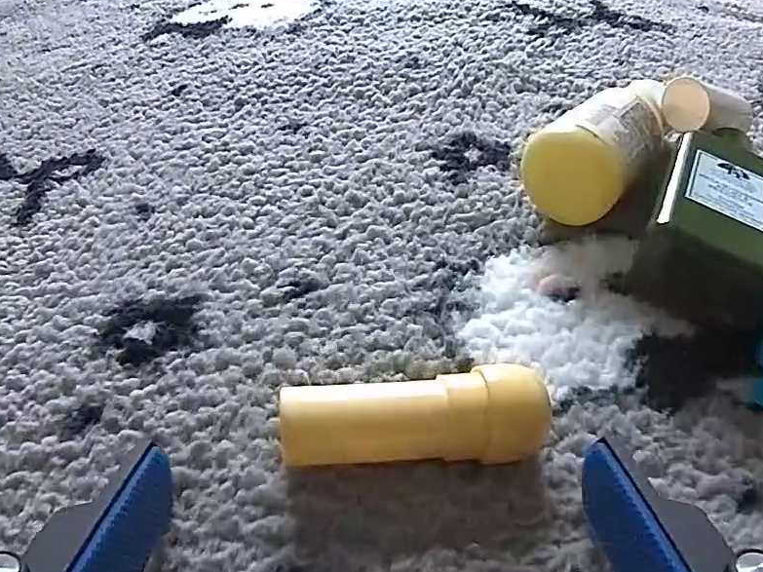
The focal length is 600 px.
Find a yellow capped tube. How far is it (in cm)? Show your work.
Pixel: (414, 417)
Opposite edges: (276, 420), (550, 412)
Apparent size = √((550 − 276)² + (420 − 412)²) = 274 px
Physical size ≈ 5.5 cm
Depth = focal length × physical size ÷ apparent size = 600 × 5.5 ÷ 274 = 12.0 cm
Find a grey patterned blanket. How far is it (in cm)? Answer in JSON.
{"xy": [185, 245], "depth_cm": 17.0}
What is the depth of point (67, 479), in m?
0.118
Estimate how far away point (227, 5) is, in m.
0.296
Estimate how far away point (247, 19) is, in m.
0.282
